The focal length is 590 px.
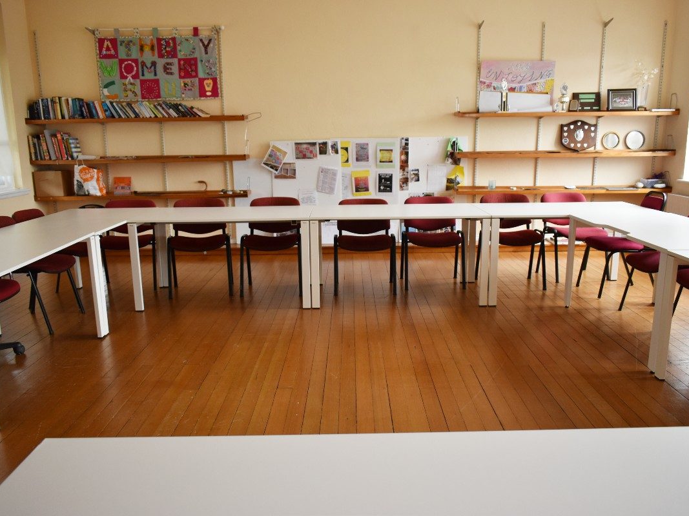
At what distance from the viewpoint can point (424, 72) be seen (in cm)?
718

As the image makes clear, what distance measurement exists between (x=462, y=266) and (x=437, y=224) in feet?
1.76

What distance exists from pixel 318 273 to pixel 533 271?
9.05 feet

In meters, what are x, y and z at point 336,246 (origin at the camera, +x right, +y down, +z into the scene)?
(-0.07, -0.11, 5.57)

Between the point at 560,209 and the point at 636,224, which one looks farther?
the point at 560,209

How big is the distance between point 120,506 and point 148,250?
21.6ft

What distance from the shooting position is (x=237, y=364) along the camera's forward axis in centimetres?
401

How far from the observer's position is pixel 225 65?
7153 mm

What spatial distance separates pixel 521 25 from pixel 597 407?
17.3 ft

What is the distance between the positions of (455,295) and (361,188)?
2.42 meters

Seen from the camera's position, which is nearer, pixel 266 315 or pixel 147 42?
pixel 266 315

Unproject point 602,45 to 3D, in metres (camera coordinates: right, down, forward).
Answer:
(3.11, -2.56, 7.09)

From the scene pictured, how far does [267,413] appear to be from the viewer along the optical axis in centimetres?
330

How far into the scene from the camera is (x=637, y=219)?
477cm

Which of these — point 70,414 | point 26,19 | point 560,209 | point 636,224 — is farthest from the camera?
point 26,19

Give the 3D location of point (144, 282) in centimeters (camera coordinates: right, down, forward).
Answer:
(-213, 27, 629)

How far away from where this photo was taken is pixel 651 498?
4.29ft

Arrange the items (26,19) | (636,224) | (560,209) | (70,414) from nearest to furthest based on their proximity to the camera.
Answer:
(70,414), (636,224), (560,209), (26,19)

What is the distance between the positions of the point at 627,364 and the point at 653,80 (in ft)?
15.4

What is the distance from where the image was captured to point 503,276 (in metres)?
6.37

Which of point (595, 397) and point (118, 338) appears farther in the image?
point (118, 338)

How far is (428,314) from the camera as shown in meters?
5.00

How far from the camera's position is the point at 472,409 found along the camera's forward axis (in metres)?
3.30
